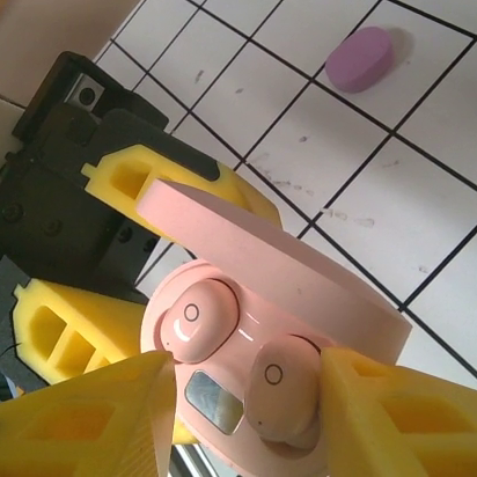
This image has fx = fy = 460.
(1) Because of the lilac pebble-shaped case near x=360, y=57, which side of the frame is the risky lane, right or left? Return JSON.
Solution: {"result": "right"}
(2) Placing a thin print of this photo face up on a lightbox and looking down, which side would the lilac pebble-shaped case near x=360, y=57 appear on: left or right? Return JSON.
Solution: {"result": "right"}
